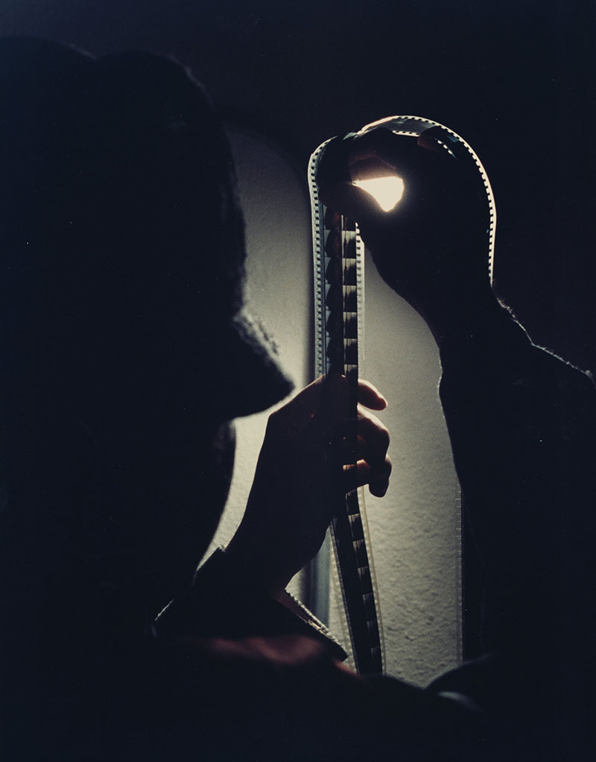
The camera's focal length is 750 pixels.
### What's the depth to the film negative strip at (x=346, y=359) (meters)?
about 0.518 m

